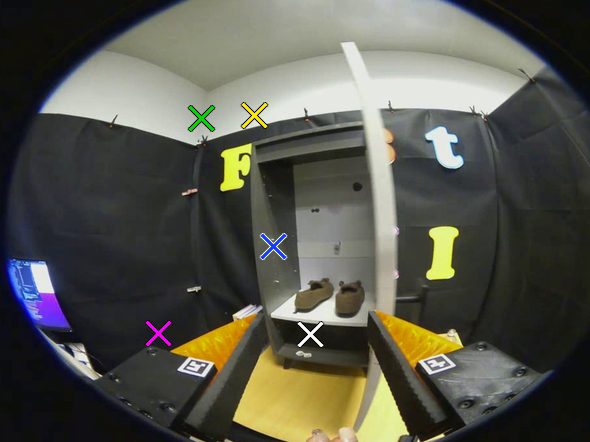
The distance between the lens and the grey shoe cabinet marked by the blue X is 27 inches.
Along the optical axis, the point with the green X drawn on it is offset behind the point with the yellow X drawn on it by 8 inches.
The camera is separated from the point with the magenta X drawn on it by 34 inches.
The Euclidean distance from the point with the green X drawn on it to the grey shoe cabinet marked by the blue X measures 59 inches.
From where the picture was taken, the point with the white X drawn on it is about 29 inches away.
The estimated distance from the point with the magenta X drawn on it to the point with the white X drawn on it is 35 inches.
